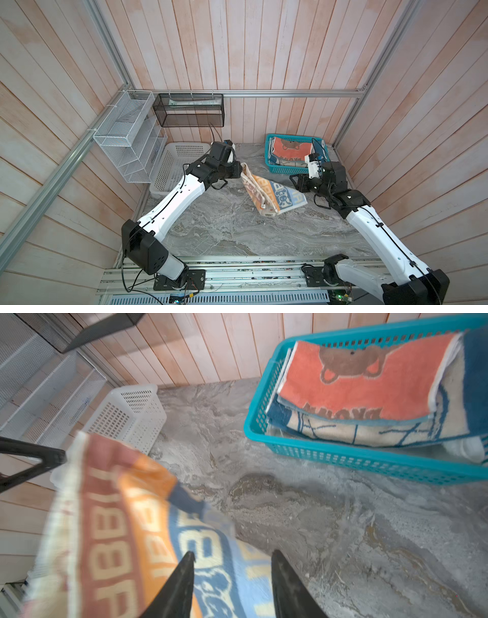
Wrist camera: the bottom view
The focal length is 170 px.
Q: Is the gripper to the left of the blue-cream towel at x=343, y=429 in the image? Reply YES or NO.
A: YES
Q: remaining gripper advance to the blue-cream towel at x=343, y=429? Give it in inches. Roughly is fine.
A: 10
